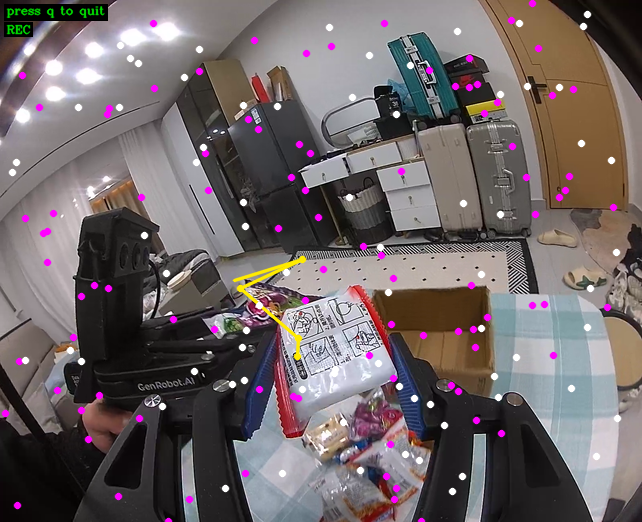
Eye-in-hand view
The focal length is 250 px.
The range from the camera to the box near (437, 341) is 0.40 m.
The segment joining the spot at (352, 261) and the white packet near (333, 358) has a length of 1.78 m.
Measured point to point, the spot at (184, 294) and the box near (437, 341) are 1.34 m apart.
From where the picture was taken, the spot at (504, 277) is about 1.05 m away.
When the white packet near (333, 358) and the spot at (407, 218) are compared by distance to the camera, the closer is the white packet near (333, 358).
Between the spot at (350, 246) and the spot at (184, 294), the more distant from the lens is the spot at (350, 246).
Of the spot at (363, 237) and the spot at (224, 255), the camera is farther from the spot at (224, 255).
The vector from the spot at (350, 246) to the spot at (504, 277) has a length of 1.34 m.
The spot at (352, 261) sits 1.86 m from the camera.
